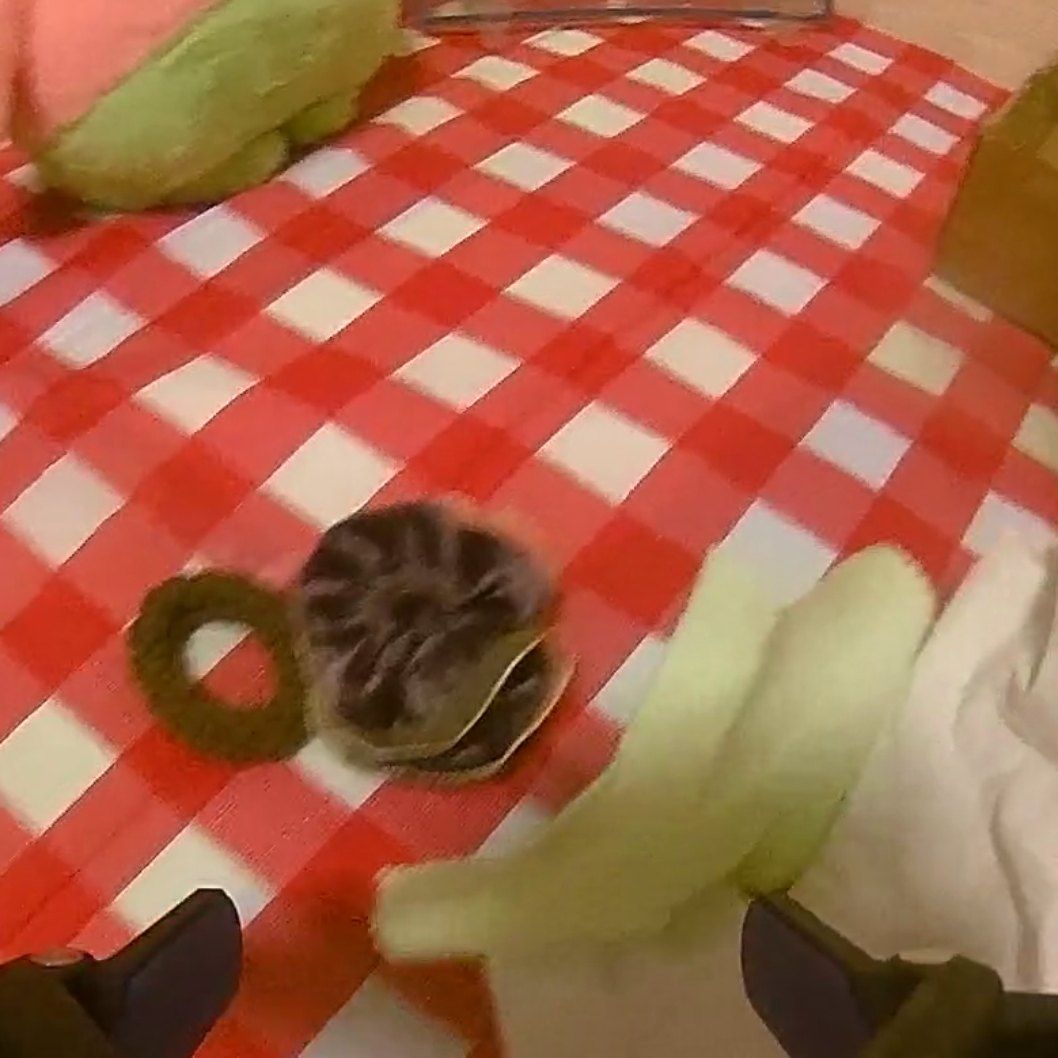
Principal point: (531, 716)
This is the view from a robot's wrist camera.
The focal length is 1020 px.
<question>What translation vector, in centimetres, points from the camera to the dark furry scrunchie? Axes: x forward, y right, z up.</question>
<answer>(21.4, -1.3, 0.4)</answer>
